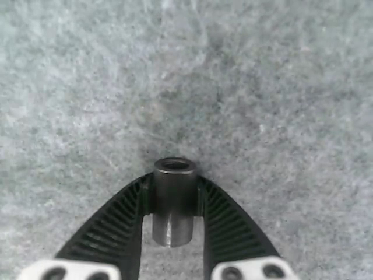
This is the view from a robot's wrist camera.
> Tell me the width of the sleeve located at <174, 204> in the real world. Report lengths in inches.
0.7
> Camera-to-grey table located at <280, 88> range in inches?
4.3
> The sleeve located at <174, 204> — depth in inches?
4.3
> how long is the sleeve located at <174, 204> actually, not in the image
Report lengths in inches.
1.5
